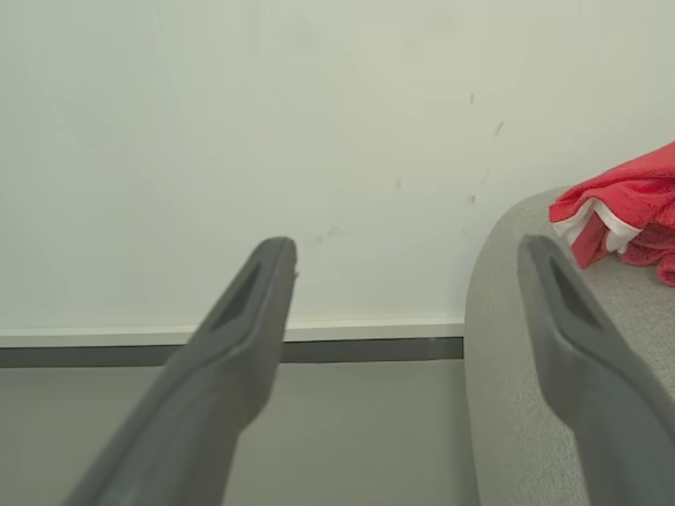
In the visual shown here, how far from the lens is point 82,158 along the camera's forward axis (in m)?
0.710

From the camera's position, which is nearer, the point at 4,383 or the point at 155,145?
the point at 155,145

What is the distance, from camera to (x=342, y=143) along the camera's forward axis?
653mm

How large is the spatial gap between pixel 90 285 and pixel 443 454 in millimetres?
515

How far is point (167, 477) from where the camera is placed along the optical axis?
2.67 inches

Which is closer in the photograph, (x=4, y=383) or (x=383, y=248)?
(x=383, y=248)

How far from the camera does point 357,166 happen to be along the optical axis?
66.4 centimetres

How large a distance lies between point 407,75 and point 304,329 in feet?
1.204

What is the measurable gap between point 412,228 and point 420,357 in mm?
200

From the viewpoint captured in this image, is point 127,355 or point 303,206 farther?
point 127,355

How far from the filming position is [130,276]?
786mm

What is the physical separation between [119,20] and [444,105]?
0.360 meters

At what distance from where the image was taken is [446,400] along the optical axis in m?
0.722

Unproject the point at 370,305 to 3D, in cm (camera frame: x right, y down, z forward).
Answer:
(4.6, 7.1, 75.8)

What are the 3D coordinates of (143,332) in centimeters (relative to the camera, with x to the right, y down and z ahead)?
(-26.6, 11.1, 82.4)

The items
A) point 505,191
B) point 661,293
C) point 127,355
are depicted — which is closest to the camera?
point 661,293

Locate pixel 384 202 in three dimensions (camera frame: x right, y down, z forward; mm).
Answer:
(58, -62, 683)

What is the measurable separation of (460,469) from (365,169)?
368mm

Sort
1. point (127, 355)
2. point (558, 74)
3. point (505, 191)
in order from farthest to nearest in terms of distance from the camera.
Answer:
point (127, 355)
point (505, 191)
point (558, 74)

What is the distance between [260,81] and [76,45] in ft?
0.661

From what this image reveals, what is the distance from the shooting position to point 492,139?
0.623 m

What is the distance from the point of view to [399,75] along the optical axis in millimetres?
606

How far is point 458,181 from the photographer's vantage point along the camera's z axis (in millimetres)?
655
